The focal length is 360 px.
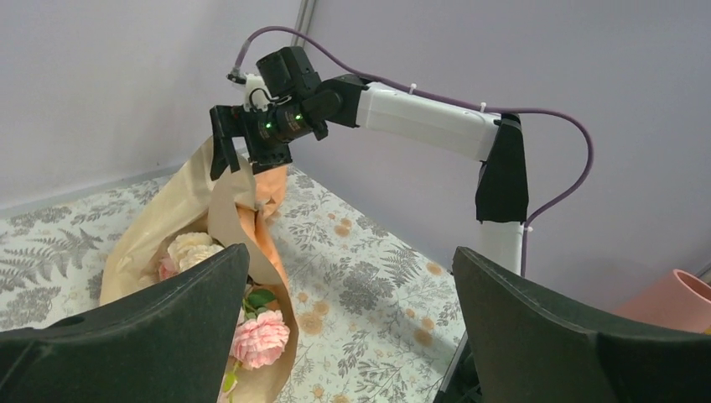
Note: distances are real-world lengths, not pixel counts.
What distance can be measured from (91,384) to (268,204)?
727mm

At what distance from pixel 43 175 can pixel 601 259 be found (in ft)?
3.584

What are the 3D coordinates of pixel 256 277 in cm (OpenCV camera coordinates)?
(-14.7, 10.5, 52.3)

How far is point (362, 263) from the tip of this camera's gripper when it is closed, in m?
0.653

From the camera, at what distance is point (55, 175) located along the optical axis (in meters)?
0.629

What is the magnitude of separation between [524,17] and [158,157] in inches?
32.19

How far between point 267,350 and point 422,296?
0.416 m

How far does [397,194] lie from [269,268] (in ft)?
1.732

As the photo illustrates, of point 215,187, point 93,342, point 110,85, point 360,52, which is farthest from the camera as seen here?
point 360,52

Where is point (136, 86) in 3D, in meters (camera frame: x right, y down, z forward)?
(-0.409, -0.219, 0.661)

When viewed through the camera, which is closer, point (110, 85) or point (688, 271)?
point (110, 85)

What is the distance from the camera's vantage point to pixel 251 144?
556mm

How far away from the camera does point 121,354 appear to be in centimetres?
6.9

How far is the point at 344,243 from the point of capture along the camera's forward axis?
823 mm

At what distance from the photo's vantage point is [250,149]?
0.558 meters

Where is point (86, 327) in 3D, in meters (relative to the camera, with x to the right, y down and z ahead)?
(-0.050, 0.023, 0.066)

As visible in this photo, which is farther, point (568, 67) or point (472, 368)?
point (568, 67)

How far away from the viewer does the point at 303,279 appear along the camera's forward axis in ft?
2.272

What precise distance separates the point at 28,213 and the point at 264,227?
38.2cm

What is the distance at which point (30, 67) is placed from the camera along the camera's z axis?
51.5 centimetres

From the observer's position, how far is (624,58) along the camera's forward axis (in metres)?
0.642

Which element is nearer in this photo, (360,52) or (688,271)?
(688,271)

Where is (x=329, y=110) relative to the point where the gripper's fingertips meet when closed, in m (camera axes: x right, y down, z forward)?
(-0.035, -0.144, 0.327)

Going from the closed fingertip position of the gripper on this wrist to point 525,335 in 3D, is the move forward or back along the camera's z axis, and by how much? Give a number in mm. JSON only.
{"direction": "back", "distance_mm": 63}

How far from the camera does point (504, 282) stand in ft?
0.331

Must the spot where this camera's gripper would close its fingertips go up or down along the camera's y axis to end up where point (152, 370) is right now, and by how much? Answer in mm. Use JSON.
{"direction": "down", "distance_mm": 18}

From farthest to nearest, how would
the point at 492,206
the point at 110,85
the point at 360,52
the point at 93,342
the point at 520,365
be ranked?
the point at 360,52 > the point at 110,85 > the point at 492,206 > the point at 520,365 > the point at 93,342
